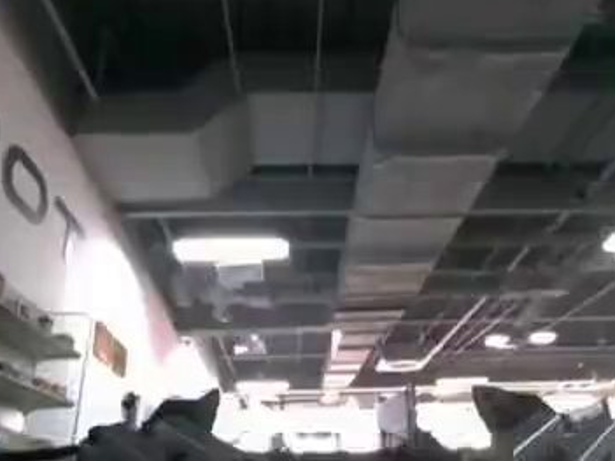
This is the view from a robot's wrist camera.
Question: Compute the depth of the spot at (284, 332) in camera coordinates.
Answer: about 14.4 in

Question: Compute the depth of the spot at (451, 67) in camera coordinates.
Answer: about 6.1 in

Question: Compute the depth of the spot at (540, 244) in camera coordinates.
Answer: about 11.9 in

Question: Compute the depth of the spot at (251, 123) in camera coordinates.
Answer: about 8.9 in

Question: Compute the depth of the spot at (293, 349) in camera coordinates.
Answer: about 14.8 in

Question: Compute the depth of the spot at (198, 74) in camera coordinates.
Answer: about 8.4 in

